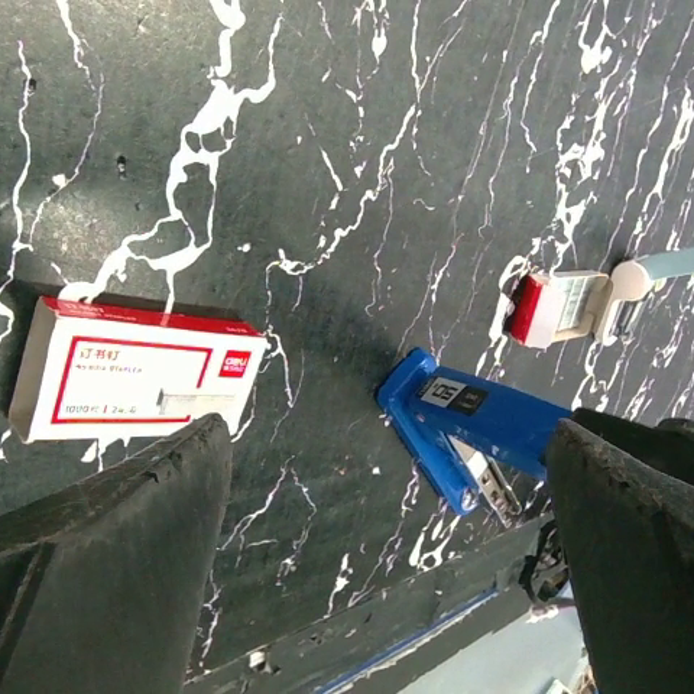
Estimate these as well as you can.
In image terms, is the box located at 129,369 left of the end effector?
yes
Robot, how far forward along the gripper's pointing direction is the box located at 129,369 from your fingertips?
2.9 centimeters
